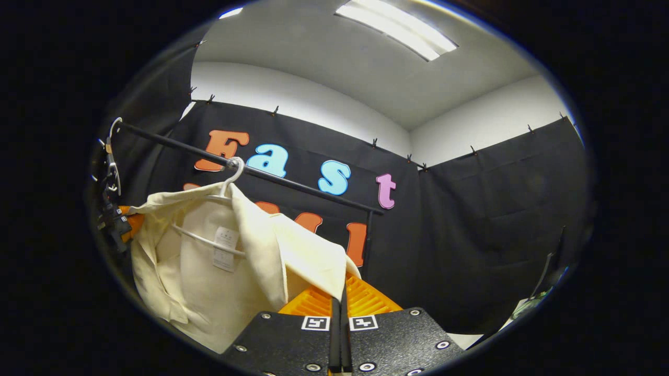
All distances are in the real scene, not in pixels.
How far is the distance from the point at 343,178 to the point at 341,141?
0.349 meters

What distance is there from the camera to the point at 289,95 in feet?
5.432

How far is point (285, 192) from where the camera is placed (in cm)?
91.8

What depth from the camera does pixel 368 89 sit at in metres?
2.072

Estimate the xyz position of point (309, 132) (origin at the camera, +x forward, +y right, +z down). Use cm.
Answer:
(113.4, -19.0, -49.1)

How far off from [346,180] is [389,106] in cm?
213.8

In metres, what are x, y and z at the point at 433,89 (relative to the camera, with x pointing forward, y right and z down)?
(1.778, 1.519, -1.806)

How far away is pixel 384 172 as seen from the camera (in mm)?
1285

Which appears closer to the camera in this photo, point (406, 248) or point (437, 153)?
point (406, 248)

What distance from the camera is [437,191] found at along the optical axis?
127.7 centimetres

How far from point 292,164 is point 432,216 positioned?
1.175 meters

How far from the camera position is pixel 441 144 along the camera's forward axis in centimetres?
200.7

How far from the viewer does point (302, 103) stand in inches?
69.58

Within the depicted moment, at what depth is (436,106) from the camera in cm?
207.5

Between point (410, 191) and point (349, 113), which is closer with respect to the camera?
point (410, 191)

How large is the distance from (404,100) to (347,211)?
2.389 metres

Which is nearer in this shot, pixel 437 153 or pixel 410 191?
pixel 410 191

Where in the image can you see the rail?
(292, 185)
